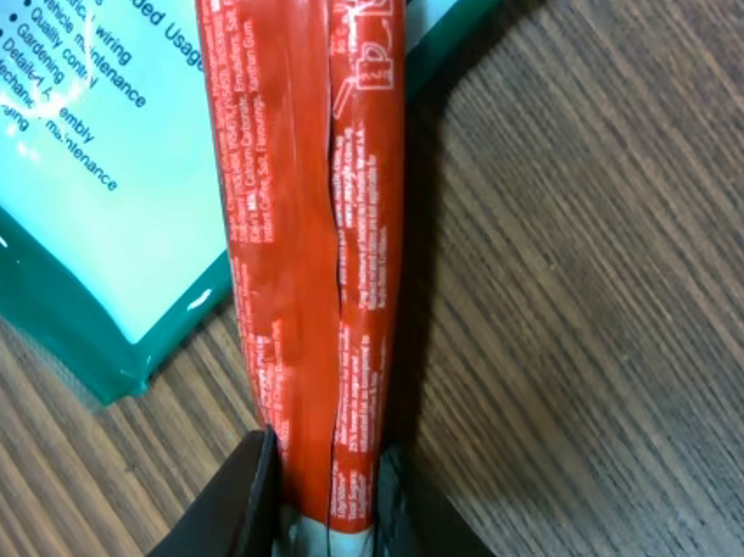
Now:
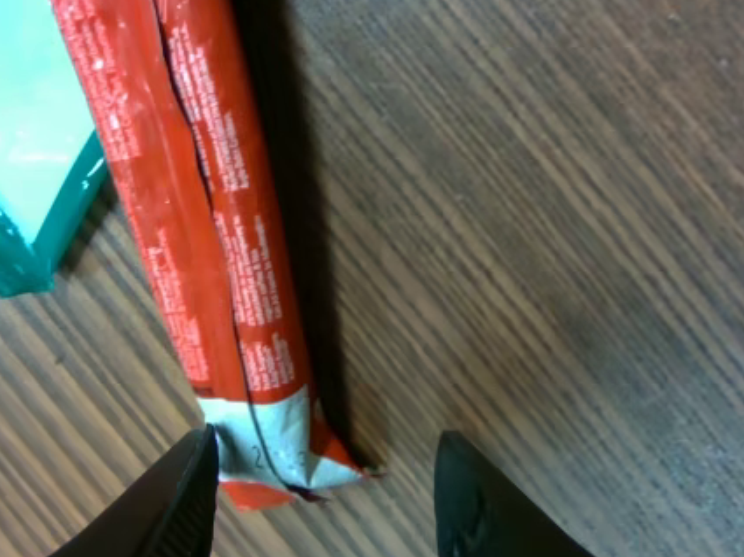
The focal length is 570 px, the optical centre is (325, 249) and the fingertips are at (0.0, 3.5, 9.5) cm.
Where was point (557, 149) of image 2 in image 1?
[740, 323]
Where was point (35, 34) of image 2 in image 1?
[185, 134]
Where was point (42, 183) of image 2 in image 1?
[161, 287]
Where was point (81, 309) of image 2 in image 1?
[166, 416]
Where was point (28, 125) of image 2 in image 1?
[159, 226]
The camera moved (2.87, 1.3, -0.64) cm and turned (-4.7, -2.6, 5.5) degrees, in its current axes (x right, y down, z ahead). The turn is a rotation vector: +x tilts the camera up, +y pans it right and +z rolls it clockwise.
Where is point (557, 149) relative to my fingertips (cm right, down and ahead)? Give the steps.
Match in image 1: (740, 323)
Lens distortion: small
Corrected for the turn = (740, 323) rotated by (4.7, 2.6, -5.5) degrees = (782, 235)
Disparity in x = 782 - 557 = 225 px
Pixels from centre = 782 - 325 = 457 px
Depth = (focal length * move right - pixels from centre * move ahead) / disparity = (570 * 2.87 - 457 * (-0.64)) / 225 = (1635.9 - (-292.48)) / 225 = 1928.38 / 225 = 8.6 cm
Right of the camera = (x - centre x) * depth / focal length = (557 - 325) * 8.6 / 570 = 3.5 cm
Down from the camera = (y - centre y) * depth / focal length = (149 - 249) * 8.6 / 570 = -1.5 cm
From the fingertips = (right, down, depth) - fingertips = (3.5, -1.5, 8.6) - (0.0, 3.5, 9.5) = (3.5, -5.0, -0.9) cm
Is that point where the fingertips would close? no
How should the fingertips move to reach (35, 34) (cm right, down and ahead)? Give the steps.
Match in image 1: (185, 134)
Lens distortion: small
Corrected for the turn = (185, 134) rotated by (4.7, 2.6, -5.5) degrees = (197, 99)
Disparity in x = 197 - 35 = 162 px
Pixels from centre = 197 - 325 = -128 px
Depth = (focal length * move right - pixels from centre * move ahead) / disparity = (570 * 2.87 - (-128) * (-0.64)) / 162 = (1635.9 - 81.92) / 162 = 1553.98 / 162 = 9.6 cm
Right of the camera = (x - centre x) * depth / focal length = (35 - 325) * 9.6 / 570 = -4.9 cm
Down from the camera = (y - centre y) * depth / focal length = (34 - 249) * 9.6 / 570 = -3.6 cm
From the fingertips = (right, down, depth) - fingertips = (-4.9, -3.6, 9.6) - (0.0, 3.5, 9.5) = (-4.9, -7.1, 0.1) cm
Is that point where the fingertips would close? no
